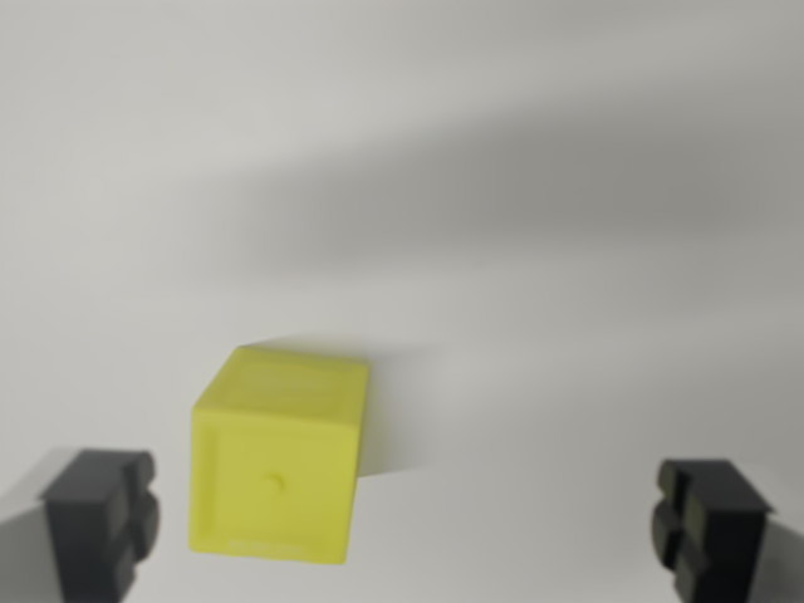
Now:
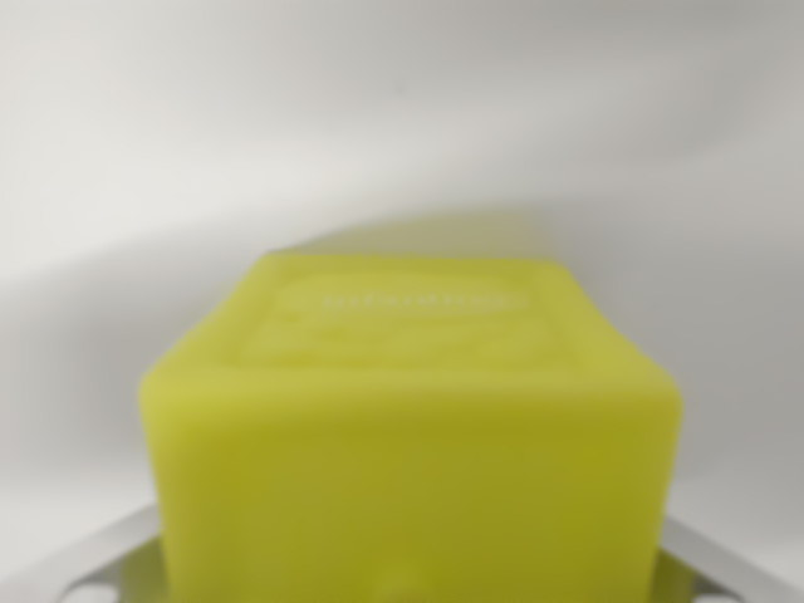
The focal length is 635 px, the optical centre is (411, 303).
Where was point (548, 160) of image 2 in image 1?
[362, 324]
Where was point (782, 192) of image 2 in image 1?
[461, 347]
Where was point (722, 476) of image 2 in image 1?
[438, 468]
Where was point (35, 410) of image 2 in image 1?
[120, 409]
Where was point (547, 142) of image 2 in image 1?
[361, 317]
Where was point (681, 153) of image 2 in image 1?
[418, 327]
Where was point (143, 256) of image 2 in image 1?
[180, 346]
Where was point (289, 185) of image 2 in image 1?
[248, 323]
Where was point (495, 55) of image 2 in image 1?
[340, 281]
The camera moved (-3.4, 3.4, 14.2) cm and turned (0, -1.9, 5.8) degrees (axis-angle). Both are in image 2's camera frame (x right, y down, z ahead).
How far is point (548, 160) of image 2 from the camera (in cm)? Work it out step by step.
Same point in image 1: (362, 324)
Lens distortion: small
Corrected for the turn = (362, 324) rotated by (0, 1.9, -5.8) degrees = (385, 328)
Parallax in y = 328 − 160 = 168 px
Pixels from centre = 328 − 303 = 25 px
Depth = (focal length × move down − pixels from centre × move ahead) ÷ parallax = (635 × 3.4 − 25 × 14.2) ÷ 168 = (2159 − 355) ÷ 168 = 1804 ÷ 168 = 10.7 cm
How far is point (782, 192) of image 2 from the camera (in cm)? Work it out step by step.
Same point in image 1: (461, 347)
Lens distortion: small
Corrected for the turn = (461, 347) rotated by (0, 1.9, -5.8) degrees = (486, 341)
Parallax in x = 486 − 782 = -296 px
Pixels from centre = 486 − 411 = 75 px
Depth = (focal length × move right − pixels from centre × move ahead) ÷ parallax = (635 × (-3.4) − 75 × 14.2) ÷ (-296) = (-2159 − 1065) ÷ (-296) = -3224 ÷ (-296) = 10.9 cm
